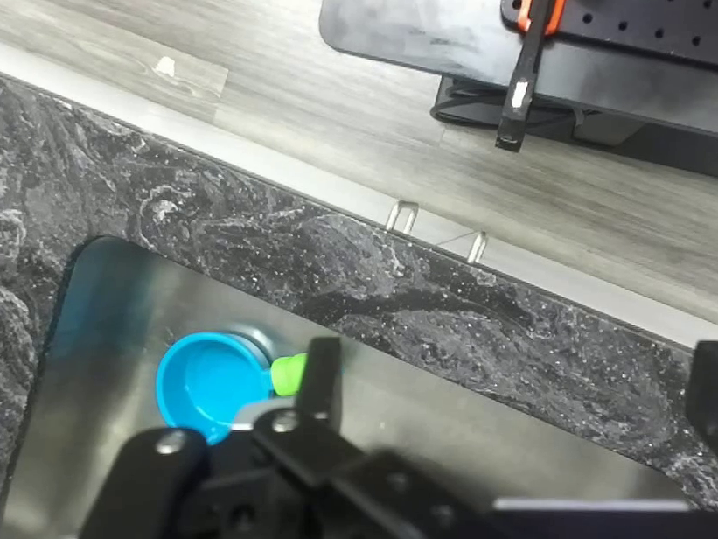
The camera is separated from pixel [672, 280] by 1194 mm.
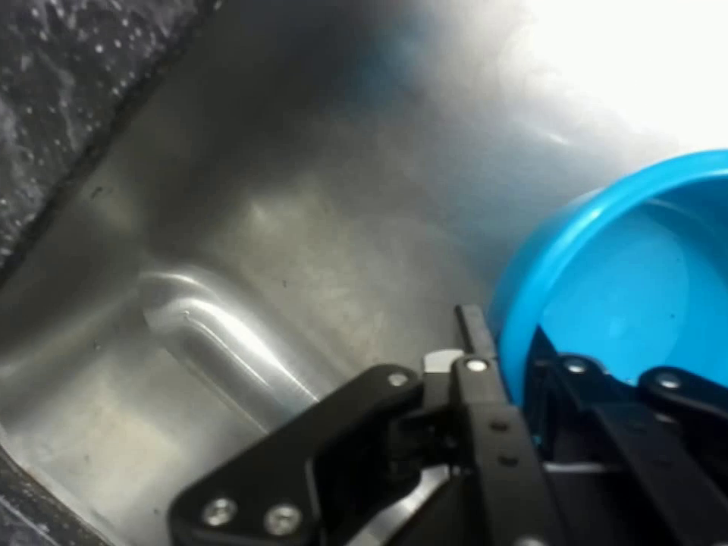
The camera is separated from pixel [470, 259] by 267 mm.
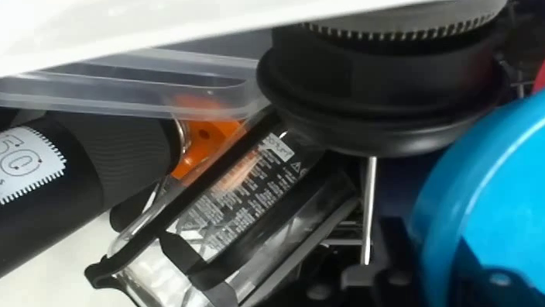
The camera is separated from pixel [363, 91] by 206 mm.
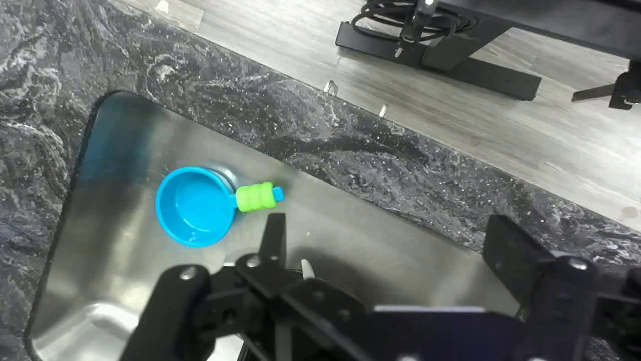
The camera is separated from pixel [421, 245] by 532 mm.
